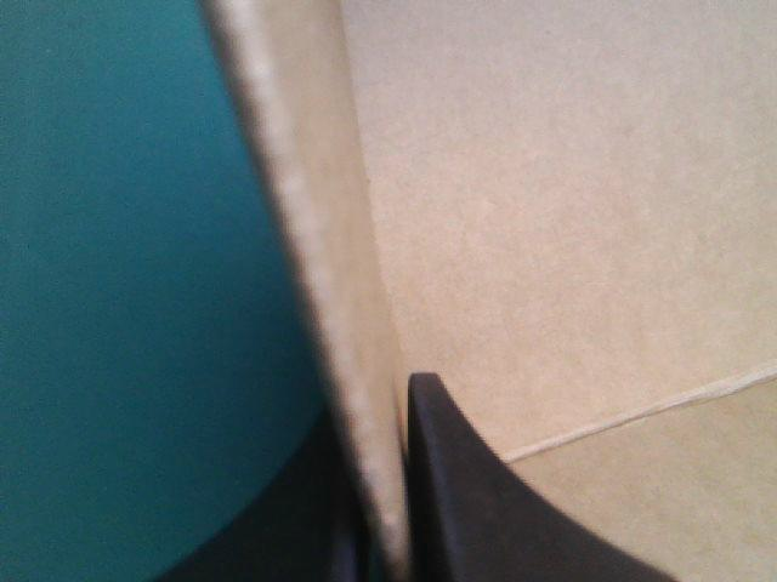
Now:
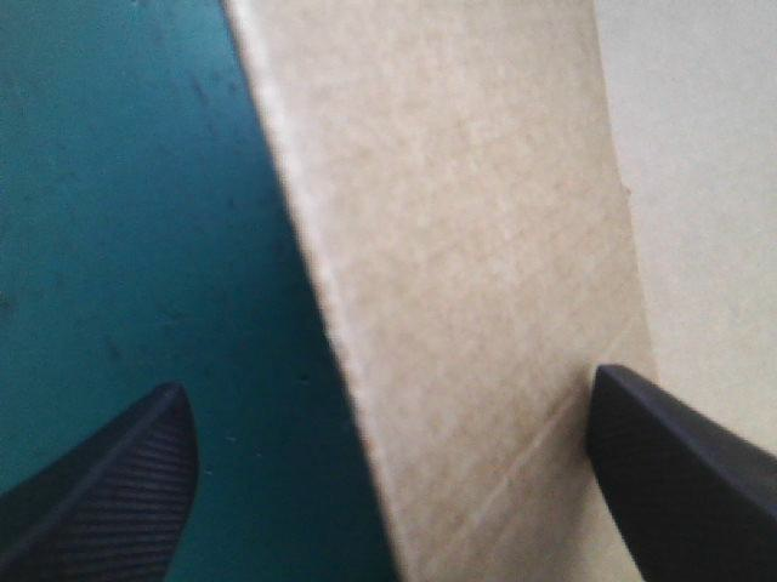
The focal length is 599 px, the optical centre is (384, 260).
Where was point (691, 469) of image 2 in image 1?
on the gripper
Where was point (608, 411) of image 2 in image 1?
on the gripper
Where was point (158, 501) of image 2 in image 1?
on the gripper
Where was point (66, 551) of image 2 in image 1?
on the gripper
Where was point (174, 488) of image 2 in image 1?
on the gripper
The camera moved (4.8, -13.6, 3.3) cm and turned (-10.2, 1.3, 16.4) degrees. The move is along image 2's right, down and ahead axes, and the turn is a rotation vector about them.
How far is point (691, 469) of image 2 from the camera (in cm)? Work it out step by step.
In image 1: it moves with the camera, so can't triangulate
Depth ≈ 8.4 cm
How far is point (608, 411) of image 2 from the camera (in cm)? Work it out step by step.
In image 1: it moves with the camera, so can't triangulate
Depth ≈ 11.0 cm
